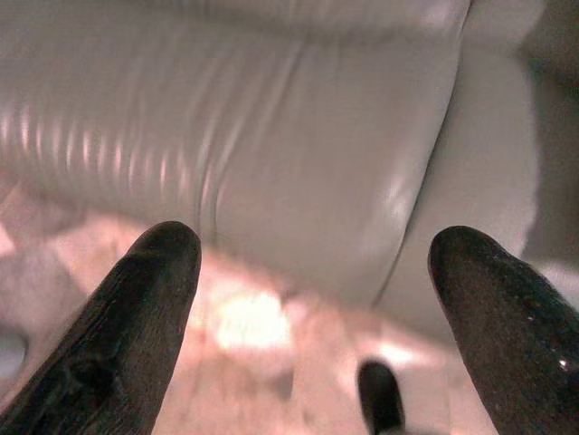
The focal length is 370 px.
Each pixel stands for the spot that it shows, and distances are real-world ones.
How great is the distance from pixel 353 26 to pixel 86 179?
295mm

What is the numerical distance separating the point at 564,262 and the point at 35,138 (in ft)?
1.541

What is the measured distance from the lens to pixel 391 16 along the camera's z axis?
0.337 meters

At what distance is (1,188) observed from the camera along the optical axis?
3.029 feet

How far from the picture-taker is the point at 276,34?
0.352 metres

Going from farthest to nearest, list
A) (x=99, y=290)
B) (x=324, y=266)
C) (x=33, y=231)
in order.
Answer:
(x=33, y=231)
(x=324, y=266)
(x=99, y=290)

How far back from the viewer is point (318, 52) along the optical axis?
1.107 ft

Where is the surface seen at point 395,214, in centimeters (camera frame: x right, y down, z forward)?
(8.0, -0.1, 28.6)

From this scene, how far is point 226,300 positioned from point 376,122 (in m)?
0.566

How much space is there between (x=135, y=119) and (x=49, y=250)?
0.715 m

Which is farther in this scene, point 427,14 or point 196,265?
point 427,14

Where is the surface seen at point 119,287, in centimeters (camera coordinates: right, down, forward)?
(-3.2, 1.3, 6.8)

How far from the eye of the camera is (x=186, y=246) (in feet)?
0.291

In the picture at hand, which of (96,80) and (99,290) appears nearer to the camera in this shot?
(99,290)

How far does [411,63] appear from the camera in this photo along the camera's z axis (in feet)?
1.060

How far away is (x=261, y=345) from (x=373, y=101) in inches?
22.26

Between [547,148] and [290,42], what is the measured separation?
0.238m

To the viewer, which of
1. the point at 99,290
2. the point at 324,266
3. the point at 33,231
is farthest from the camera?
the point at 33,231

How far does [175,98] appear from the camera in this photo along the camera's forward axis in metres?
0.336

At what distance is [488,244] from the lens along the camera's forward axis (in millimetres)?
85

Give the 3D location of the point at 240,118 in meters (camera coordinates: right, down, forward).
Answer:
(-0.046, -0.086, 0.322)

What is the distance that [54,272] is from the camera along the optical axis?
2.837 feet

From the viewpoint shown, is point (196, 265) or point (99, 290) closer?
point (99, 290)
